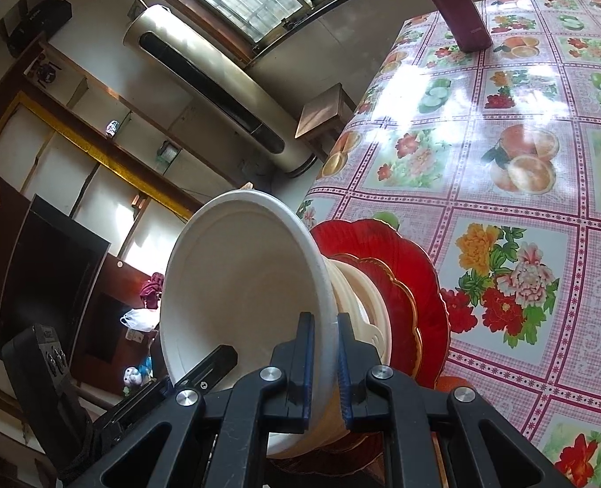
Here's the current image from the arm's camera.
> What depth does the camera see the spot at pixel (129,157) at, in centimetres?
It's about 154 cm away.
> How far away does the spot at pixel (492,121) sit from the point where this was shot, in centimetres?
Depth: 21 cm.
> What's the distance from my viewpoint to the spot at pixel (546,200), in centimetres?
It's roughly 15 cm from the lens.
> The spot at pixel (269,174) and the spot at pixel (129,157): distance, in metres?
About 1.16 m apart.
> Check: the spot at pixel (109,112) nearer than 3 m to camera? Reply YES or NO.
YES.
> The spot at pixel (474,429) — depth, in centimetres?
It's about 5 cm away.
